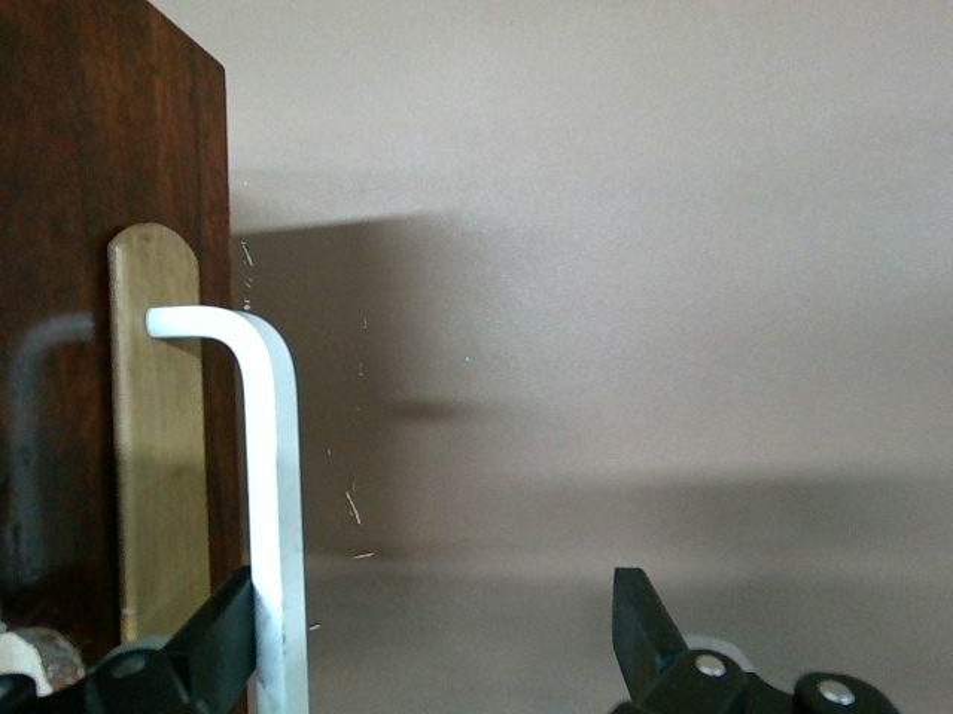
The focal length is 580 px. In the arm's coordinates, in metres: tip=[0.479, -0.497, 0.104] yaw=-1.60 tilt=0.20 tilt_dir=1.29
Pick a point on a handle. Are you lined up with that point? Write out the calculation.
Handle: pixel (274, 507)
Where the gripper would land: (504, 483)
Offset right in the image ≈ -0.031 m
Offset up in the image ≈ 0.031 m (measured parallel to the ground, though from here the point appears below the landing spot)
Image right, in the arm's axes = (cos(yaw), sin(yaw)) = (cos(-1.60), sin(-1.60)) = (-0.029, -1.000)
Image up, in the arm's axes = (-sin(yaw), cos(yaw)) = (1.000, -0.029)
Move = offset right · image right + offset up · image up = -0.031 · (-0.029, -1.000) + 0.031 · (1.000, -0.029) = (0.032, 0.030) m
New position = tip + move = (0.479, -0.497) + (0.032, 0.030) = (0.511, -0.467) m
Length of the move = √(0.032² + 0.030²) = 0.044 m
Lined up (within 0.02 m)? 0.044 ≥ 0.02, so no
